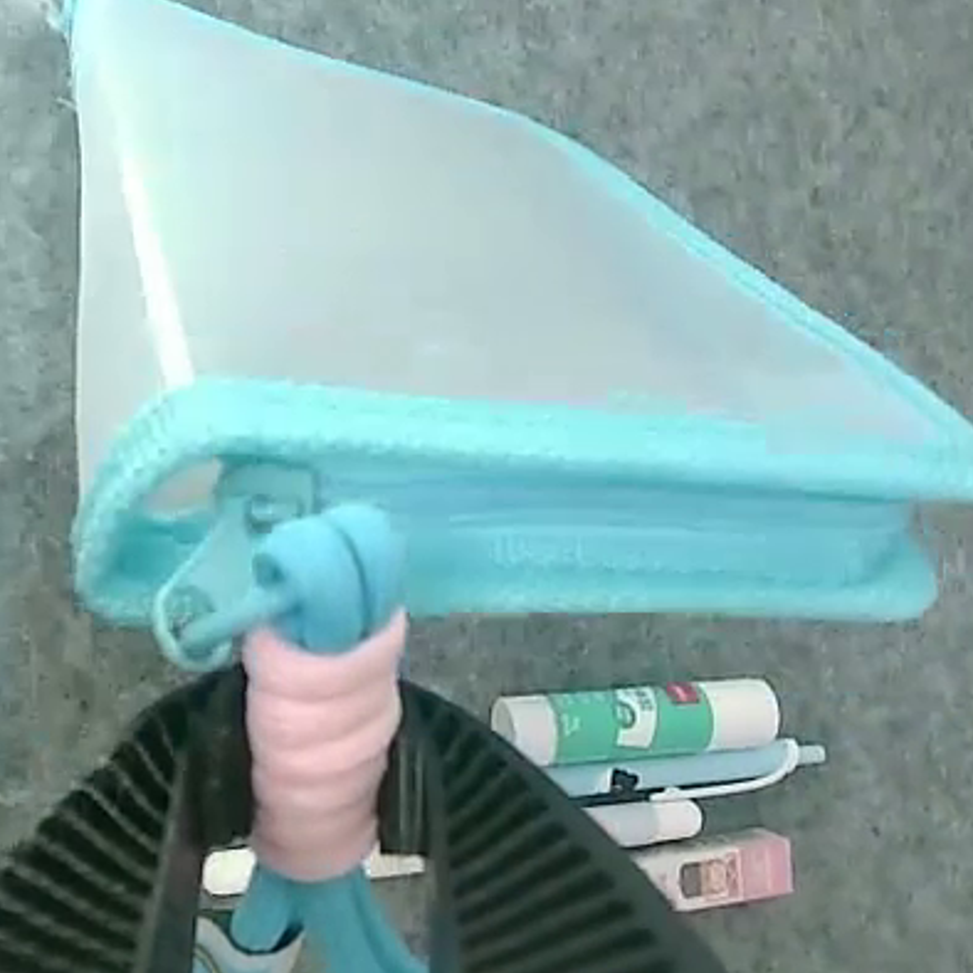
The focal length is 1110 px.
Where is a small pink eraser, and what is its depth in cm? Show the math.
Location: (734, 868)
Opposite edges: (709, 838), (721, 906)
Size in the image = sqrt((721 - 709)**2 + (906 - 838)**2) = 69 px
Real size ~ 1.9 cm
Distance from the camera = focal length * real size / size in the image = 1110 * 1.9 / 69 = 30.6 cm
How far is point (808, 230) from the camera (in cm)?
34.7
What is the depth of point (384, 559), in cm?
12.1
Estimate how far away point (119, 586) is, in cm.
13.5
